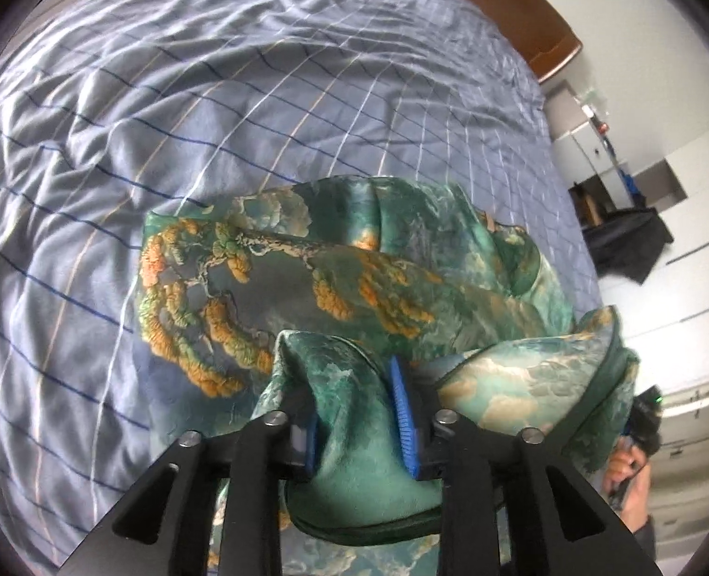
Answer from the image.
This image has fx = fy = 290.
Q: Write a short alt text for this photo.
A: A two-jawed gripper folds a shiny green garment with an orange tree pattern on a bed.
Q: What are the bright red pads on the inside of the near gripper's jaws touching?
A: The pads aren't red but blue, and they are on either side of a fold of fabric.
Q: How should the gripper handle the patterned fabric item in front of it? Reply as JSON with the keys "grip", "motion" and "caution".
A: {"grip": "pinch a fold of the fabric gently but firmly", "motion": "lift and lay it over slowly, then smooth it flat", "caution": "the smooth fabric may slip, and the bedding underneath should not be pinched"}
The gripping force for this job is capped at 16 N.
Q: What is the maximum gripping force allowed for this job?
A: The gripping force must not go above 16 N.
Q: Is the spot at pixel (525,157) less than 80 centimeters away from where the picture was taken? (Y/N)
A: Y
